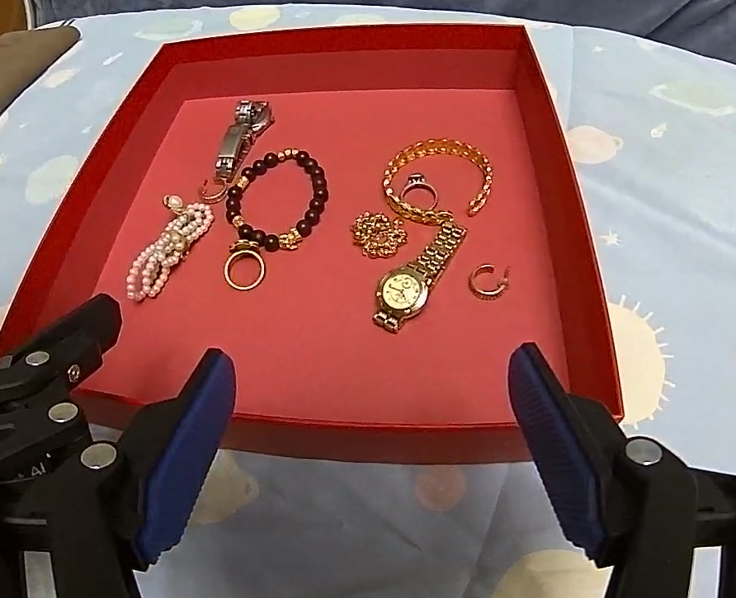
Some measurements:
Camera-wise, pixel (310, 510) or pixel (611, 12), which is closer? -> pixel (310, 510)
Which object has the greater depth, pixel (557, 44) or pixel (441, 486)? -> pixel (557, 44)
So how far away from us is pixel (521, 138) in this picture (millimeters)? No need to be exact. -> 278
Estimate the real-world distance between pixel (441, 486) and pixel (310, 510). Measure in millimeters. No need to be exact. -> 50
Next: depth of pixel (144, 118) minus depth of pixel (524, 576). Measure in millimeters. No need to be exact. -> 118
